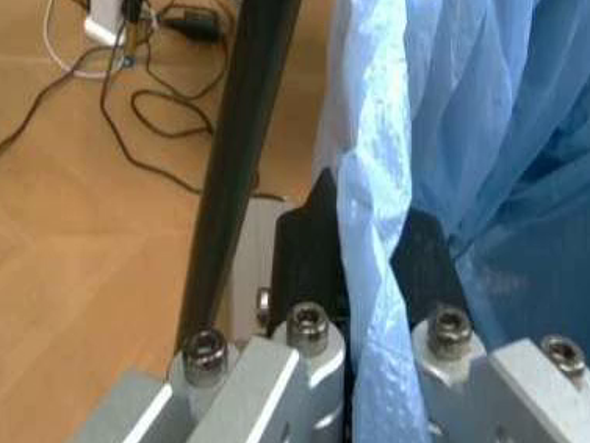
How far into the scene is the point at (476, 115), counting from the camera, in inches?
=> 6.5 in
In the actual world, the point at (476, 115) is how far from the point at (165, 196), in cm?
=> 92.1 cm
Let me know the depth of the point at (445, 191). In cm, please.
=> 18.1 cm
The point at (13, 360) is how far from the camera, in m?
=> 0.792 m
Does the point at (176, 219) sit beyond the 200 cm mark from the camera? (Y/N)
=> N
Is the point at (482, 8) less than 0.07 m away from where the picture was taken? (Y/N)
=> N
